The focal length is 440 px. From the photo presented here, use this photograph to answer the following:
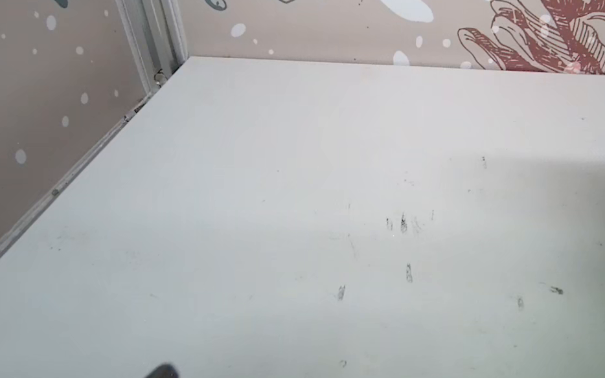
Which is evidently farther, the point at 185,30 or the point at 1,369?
the point at 185,30

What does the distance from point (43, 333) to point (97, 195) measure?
0.324ft

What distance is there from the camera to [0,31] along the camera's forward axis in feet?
1.201

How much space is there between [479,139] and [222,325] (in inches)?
8.89

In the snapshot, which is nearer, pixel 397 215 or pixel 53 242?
pixel 397 215

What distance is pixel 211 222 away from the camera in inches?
12.08

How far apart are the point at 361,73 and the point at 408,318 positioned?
0.868ft

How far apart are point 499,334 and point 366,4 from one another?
350 mm

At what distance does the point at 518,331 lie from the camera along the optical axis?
0.218 metres

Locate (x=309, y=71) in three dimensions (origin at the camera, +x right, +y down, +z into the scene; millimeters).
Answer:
(10, -113, 445)

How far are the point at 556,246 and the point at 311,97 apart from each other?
244mm

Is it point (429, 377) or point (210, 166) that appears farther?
point (210, 166)

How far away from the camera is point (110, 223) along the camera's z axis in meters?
0.317

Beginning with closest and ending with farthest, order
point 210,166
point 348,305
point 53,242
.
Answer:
point 348,305 → point 53,242 → point 210,166

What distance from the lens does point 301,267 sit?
26.9 cm

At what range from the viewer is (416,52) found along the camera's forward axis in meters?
0.470

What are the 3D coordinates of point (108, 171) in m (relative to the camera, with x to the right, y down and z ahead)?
(-0.135, -0.015, 0.357)

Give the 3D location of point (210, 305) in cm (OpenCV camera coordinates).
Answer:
(-4.5, 5.6, 26.0)

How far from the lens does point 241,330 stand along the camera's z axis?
0.246m

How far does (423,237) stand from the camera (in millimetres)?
272

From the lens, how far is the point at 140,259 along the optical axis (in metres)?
0.291

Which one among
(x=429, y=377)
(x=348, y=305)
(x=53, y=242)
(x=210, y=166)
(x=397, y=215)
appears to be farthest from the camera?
(x=210, y=166)

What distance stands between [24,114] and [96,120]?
0.252 ft
